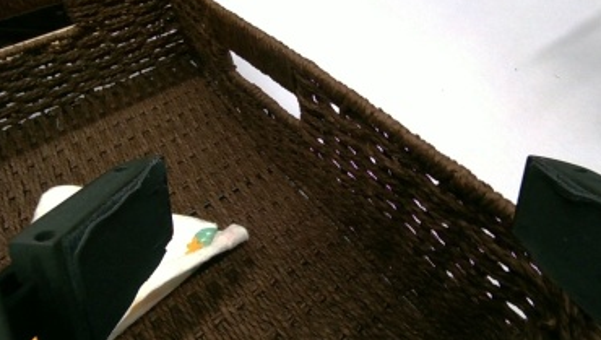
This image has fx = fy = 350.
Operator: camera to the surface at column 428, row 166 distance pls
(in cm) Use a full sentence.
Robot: From where the picture was taken, the surface at column 428, row 166 is about 13.3 centimetres away.
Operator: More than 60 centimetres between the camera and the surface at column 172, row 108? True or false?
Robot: false
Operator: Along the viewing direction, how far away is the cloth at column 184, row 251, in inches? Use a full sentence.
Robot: The z-distance from the camera to the cloth at column 184, row 251 is 8.9 inches.
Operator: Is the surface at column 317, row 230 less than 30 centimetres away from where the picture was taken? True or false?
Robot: true
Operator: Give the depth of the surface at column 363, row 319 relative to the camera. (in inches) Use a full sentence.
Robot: The surface at column 363, row 319 is at a depth of 8.0 inches.
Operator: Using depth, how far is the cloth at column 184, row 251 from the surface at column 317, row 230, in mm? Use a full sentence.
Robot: Going straight from the cloth at column 184, row 251 to the surface at column 317, row 230 covers 87 millimetres.
